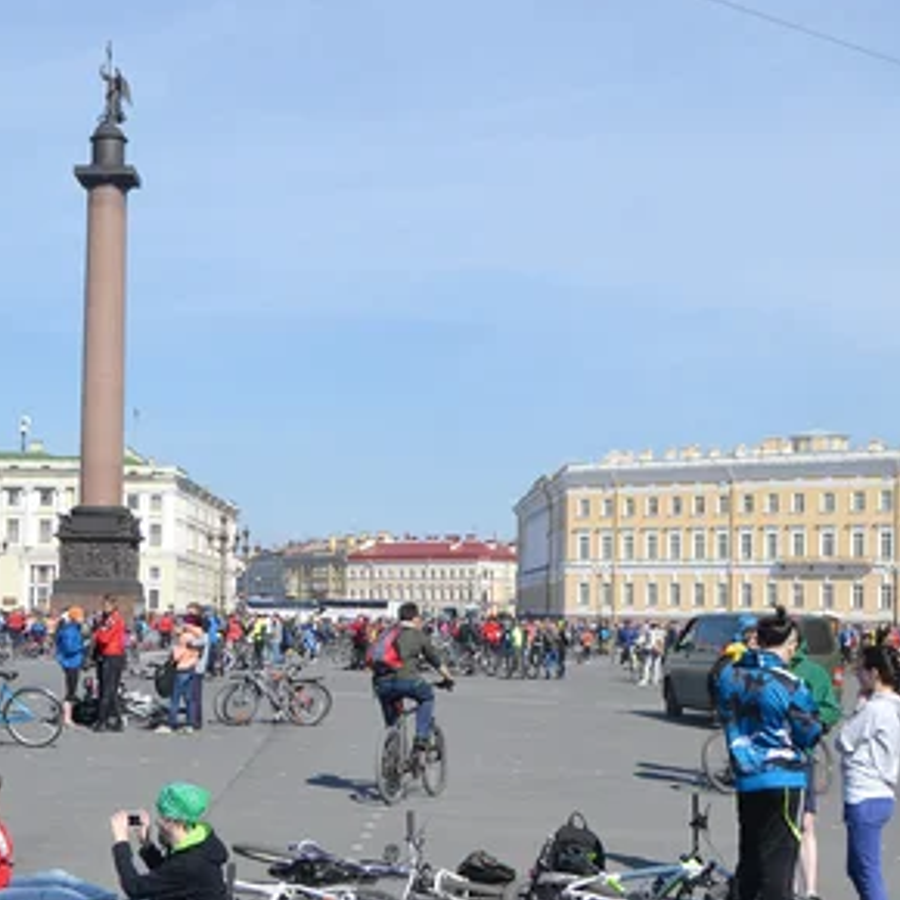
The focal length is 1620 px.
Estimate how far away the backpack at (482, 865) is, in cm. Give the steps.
Edge pixels: (463, 858), (512, 883)
Actual size ~ 29.0 cm
Apparent size = sqrt((512 - 463)**2 + (883 - 858)**2) = 55 px
Depth = focal length * actual size / apparent size = 1620 * 29.0 / 55 = 854.2 cm
